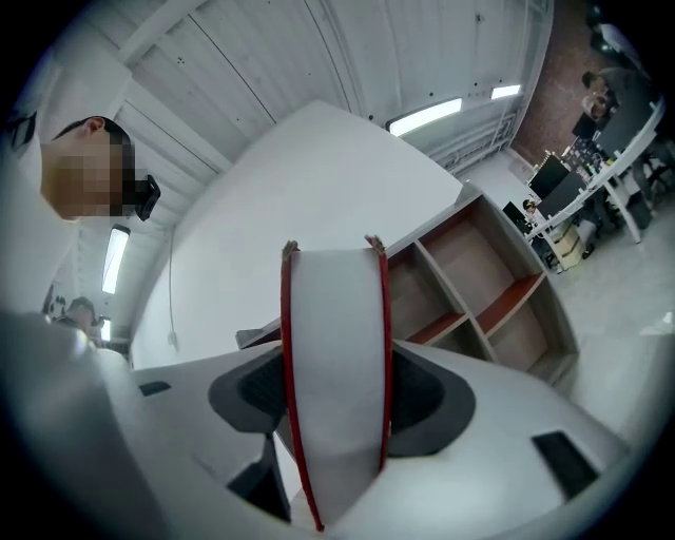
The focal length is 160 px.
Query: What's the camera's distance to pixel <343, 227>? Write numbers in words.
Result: sixty-one centimetres
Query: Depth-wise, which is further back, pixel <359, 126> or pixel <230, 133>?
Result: pixel <230, 133>
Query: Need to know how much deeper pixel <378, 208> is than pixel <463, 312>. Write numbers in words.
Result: twenty-nine centimetres
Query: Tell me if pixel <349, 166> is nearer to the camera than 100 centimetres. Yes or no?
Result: yes
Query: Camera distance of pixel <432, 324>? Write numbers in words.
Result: thirty-nine centimetres
